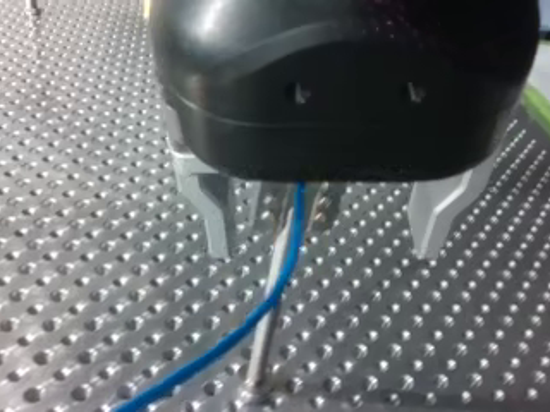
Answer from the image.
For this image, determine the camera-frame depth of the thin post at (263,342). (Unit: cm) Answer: 23.1
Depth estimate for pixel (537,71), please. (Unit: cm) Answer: 71.2
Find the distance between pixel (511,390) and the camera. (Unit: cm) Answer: 27.6
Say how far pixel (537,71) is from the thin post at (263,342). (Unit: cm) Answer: 64.9
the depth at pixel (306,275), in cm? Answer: 32.8
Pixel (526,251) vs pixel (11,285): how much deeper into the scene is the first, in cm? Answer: 9.3
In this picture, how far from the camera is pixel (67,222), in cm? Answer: 32.9
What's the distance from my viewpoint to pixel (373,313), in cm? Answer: 30.6
